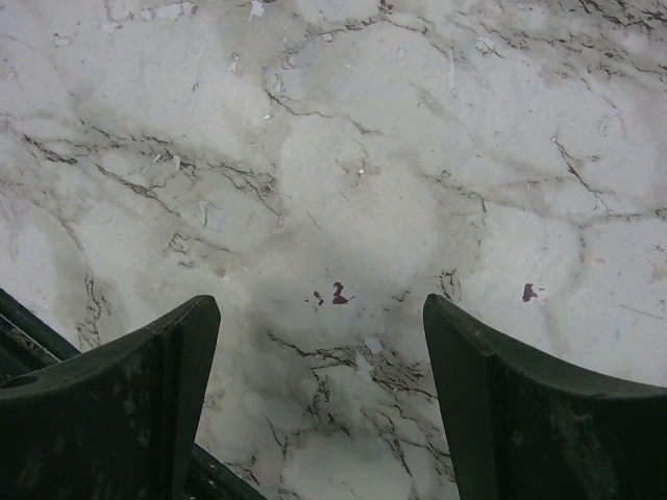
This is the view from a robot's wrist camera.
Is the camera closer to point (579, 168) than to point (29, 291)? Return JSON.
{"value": true}
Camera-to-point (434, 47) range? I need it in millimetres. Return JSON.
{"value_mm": 173}
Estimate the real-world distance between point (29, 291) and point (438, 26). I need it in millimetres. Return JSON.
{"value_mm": 223}
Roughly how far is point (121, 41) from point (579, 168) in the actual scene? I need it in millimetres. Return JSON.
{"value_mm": 212}
